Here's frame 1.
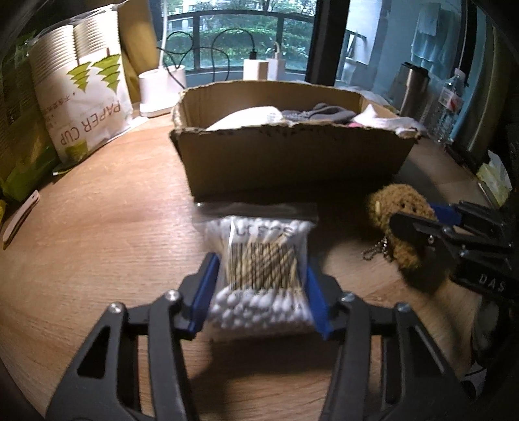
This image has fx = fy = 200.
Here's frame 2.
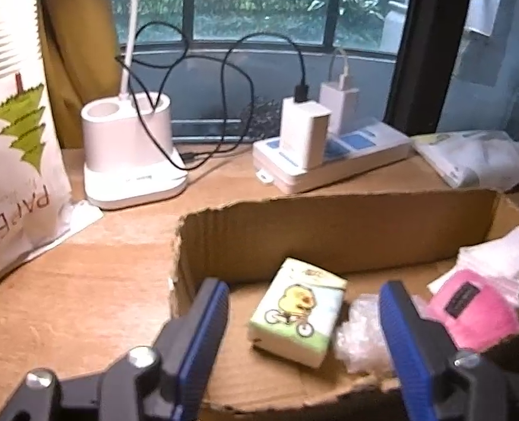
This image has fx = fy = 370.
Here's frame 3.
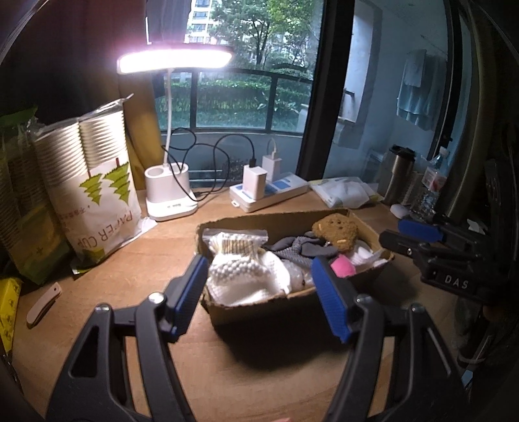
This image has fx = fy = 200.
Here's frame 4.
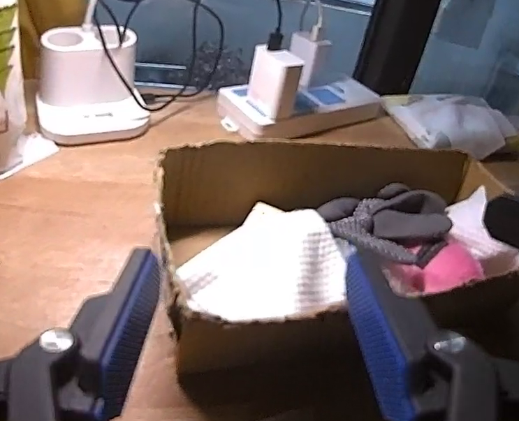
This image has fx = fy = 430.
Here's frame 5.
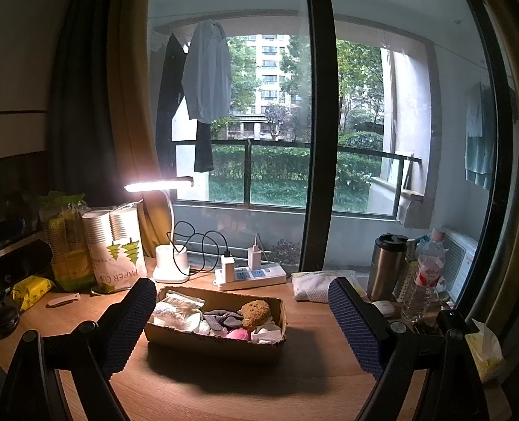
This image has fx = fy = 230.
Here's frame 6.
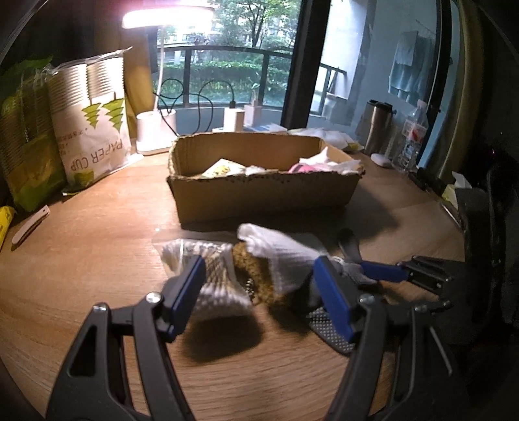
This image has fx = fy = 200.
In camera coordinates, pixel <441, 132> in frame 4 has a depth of 17.3 inches.
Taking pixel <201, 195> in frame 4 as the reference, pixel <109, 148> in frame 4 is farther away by 2.5 inches.
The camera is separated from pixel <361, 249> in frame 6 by 9.0 inches.
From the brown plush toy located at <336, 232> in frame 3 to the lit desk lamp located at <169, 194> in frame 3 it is 12.0 inches.
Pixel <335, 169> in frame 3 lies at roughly 85.1 inches from the camera.
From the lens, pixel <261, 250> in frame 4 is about 9.2 inches away.
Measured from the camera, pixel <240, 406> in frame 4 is 8.2 inches away.
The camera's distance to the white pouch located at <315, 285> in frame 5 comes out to 21.4 inches.
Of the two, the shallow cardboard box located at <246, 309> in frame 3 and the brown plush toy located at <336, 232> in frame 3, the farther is the brown plush toy.
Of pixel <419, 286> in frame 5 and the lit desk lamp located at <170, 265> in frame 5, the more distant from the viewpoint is the lit desk lamp located at <170, 265> in frame 5.
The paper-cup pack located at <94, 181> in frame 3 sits 7.5 inches from the camera.
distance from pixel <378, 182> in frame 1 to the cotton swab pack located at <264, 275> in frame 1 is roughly 7.4 inches
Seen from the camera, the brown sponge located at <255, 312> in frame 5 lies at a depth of 15.4 inches.
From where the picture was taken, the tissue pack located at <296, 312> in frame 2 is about 8.0 inches away.
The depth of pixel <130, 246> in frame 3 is 10.9 inches.
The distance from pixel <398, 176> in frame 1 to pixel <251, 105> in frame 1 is 8.5 inches.
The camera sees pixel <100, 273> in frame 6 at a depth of 5.9 inches.
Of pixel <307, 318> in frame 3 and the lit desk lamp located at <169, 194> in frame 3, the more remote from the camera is the lit desk lamp located at <169, 194> in frame 3.
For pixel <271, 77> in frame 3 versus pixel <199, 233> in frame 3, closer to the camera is pixel <199, 233> in frame 3.
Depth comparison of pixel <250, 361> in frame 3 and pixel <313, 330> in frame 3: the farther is pixel <313, 330> in frame 3.
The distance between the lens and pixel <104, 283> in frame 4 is 9.7 inches.
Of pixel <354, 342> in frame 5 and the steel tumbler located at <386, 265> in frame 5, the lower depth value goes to pixel <354, 342> in frame 5.
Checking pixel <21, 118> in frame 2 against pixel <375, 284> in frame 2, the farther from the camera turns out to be pixel <375, 284> in frame 2.
